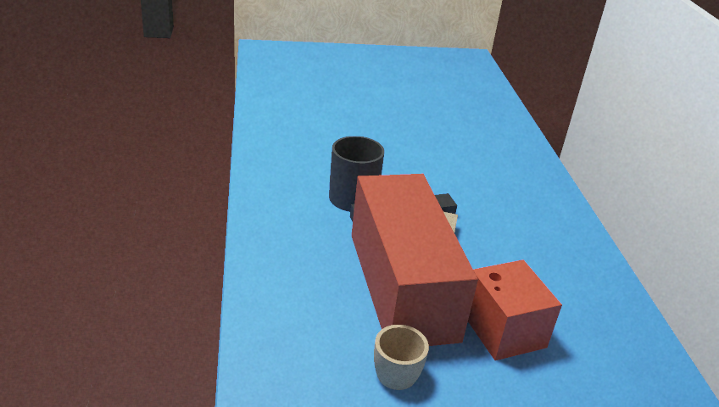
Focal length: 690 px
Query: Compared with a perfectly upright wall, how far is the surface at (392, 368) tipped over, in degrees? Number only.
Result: 2
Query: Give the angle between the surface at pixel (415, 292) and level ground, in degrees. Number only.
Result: 90
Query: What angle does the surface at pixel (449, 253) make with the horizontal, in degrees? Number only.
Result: 0
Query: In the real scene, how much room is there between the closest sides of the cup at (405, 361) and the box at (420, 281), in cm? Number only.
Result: 0.7
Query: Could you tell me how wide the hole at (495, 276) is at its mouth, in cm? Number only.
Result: 1.6
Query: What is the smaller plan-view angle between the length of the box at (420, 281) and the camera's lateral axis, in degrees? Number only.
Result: 78
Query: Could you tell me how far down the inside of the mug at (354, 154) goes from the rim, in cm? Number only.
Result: 8.6
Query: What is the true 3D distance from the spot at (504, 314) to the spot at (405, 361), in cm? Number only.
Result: 13.5
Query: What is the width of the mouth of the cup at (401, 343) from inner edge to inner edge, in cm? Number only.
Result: 5.2
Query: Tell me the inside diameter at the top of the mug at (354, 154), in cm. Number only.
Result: 7.3
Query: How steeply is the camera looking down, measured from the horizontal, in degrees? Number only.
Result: 35
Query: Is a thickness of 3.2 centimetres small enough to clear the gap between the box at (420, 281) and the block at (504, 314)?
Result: No
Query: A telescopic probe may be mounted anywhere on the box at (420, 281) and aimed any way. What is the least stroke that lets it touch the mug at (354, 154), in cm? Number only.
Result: 5.8
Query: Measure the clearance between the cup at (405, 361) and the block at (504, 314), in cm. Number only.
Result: 9.5
